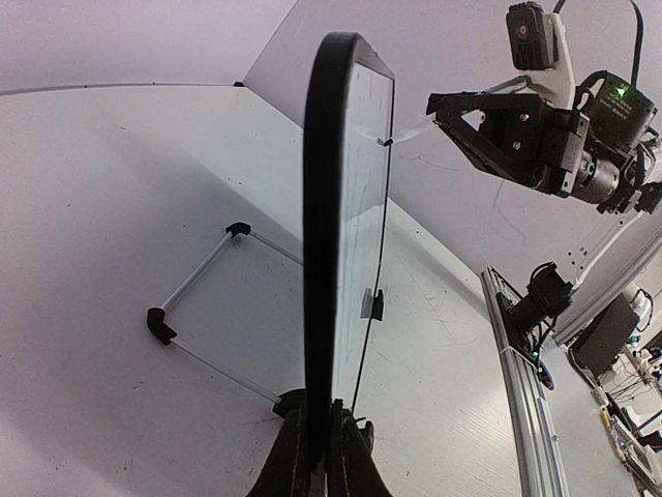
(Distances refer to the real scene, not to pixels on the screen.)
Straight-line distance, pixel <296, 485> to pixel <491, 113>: 10.3 inches.
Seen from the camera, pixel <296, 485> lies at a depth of 2.4 inches.
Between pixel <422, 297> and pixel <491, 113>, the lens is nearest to pixel <491, 113>.
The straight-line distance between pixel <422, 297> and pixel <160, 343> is 14.8 inches.
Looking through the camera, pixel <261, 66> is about 30.4 inches away.
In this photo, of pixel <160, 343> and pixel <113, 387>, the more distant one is pixel <160, 343>.
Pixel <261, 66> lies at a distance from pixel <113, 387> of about 31.2 inches.
